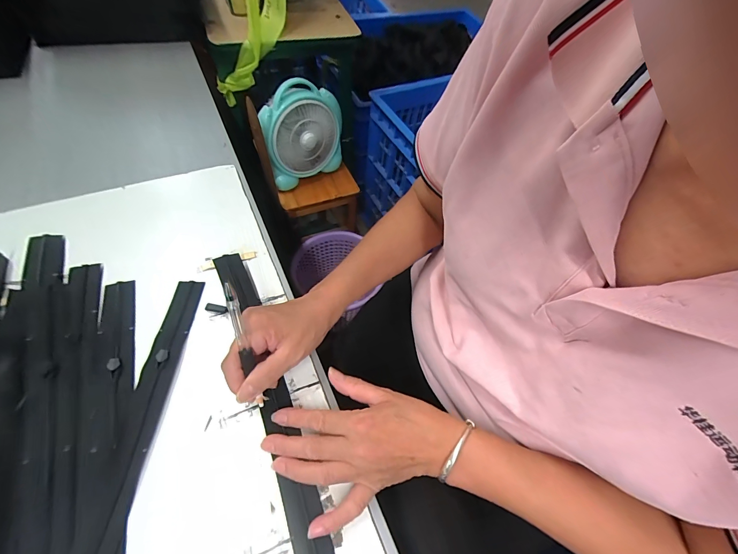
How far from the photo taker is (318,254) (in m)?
1.055

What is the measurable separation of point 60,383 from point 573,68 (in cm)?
47.4

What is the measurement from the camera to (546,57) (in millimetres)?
191

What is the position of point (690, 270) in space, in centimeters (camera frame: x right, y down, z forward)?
(16.1, -0.3, 16.7)

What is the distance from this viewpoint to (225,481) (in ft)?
0.972

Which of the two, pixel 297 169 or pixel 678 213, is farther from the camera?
pixel 297 169

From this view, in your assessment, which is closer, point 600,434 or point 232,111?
point 600,434

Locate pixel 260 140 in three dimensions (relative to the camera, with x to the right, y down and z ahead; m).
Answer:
(-0.231, -0.290, 0.706)

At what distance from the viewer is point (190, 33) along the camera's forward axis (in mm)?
715

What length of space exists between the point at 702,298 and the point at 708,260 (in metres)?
0.022

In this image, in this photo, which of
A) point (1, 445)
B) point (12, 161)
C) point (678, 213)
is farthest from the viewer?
point (12, 161)

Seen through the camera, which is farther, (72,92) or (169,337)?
(72,92)

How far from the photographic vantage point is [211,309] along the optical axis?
38.0 centimetres

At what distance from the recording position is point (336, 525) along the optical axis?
27.3cm

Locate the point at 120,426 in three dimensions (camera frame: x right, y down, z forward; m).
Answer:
(-0.226, 0.136, 0.303)

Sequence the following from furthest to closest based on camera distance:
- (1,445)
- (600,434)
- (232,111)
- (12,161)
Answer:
(232,111) > (12,161) > (1,445) > (600,434)

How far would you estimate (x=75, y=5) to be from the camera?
22.91 inches

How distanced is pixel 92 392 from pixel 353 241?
2.670ft

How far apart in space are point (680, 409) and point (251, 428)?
325mm

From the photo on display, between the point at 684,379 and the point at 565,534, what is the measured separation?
0.182 metres

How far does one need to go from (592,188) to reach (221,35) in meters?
0.804

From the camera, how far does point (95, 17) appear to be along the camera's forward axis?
60.9 cm

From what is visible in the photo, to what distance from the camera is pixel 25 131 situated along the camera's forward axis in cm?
59.6
